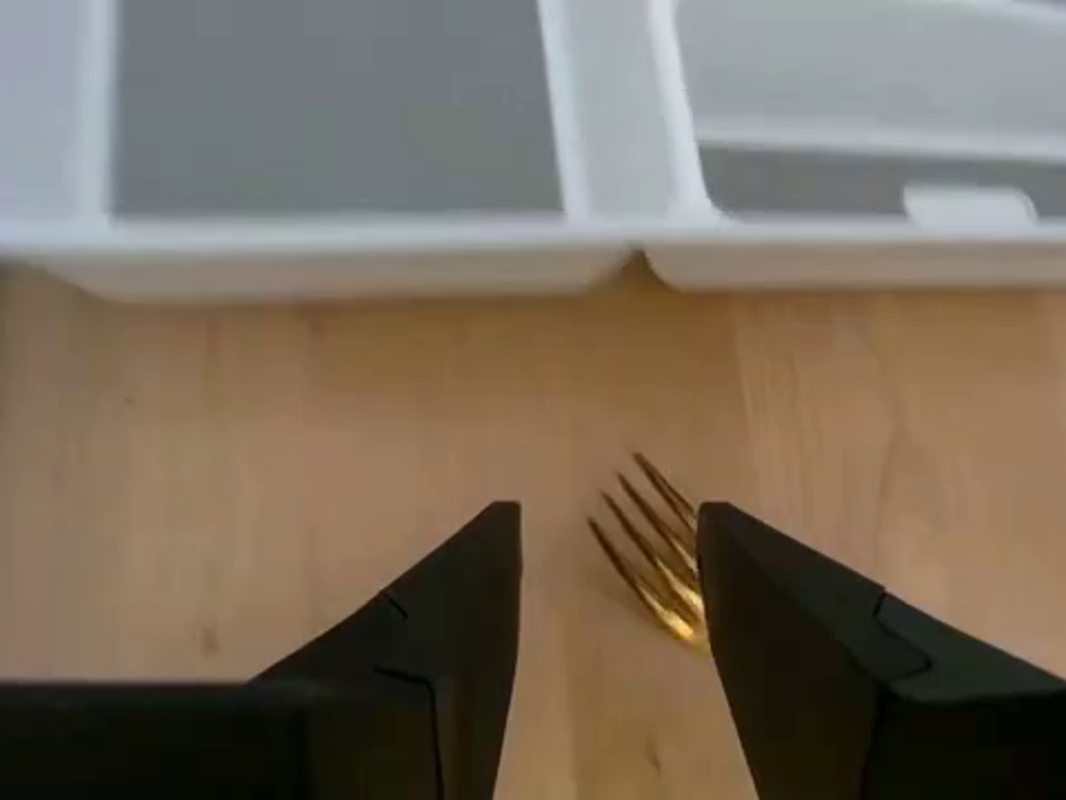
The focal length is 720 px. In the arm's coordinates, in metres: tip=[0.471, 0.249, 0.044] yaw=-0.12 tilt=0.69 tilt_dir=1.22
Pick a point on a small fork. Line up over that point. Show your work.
Small fork: at (656, 574)
Going straight down, the gripper lands at: (573, 560)
Gap right in the picture ≈ 0.017 m
Gap up in the picture ≈ -0.003 m
Picture right, in the arm's axes = (cos(yaw), sin(yaw)) = (cos(-0.12), sin(-0.12)) = (0.993, -0.120)
Picture up, in the arm's axes = (-sin(yaw), cos(yaw)) = (0.120, 0.993)
Move = gap right * picture right + gap up * picture up = 0.017 * (0.993, -0.120) + (-0.003) * (0.120, 0.993) = (0.017, -0.005) m
Target = tip + move = (0.471, 0.249) + (0.017, -0.005) = (0.488, 0.244) m
Distance to move = sqrt(0.017^2 + (-0.005)^2) = 0.018 m
Lined up before the move (within 0.02 m)? 0.018 < 0.02, so yes
